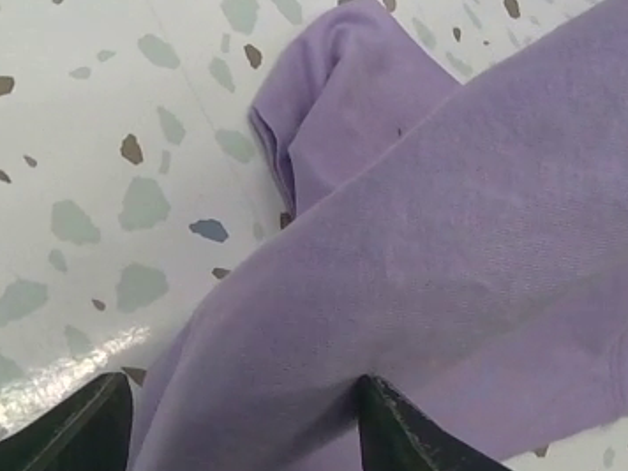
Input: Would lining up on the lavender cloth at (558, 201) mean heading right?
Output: Yes.
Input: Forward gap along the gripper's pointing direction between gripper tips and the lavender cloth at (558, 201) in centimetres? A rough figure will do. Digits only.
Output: 3
